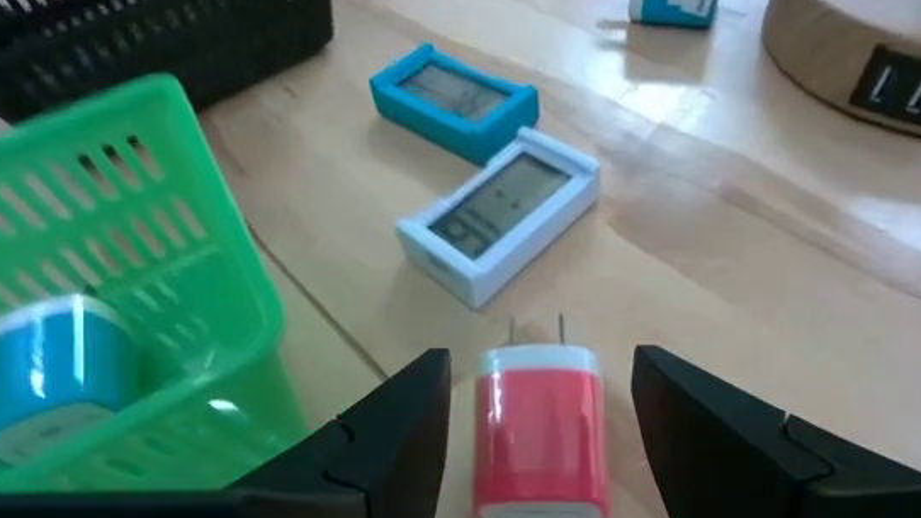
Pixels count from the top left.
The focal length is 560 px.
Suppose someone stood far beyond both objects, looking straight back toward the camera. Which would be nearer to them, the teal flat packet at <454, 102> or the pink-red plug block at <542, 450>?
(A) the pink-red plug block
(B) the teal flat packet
B
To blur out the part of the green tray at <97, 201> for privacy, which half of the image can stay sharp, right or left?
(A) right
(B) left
A
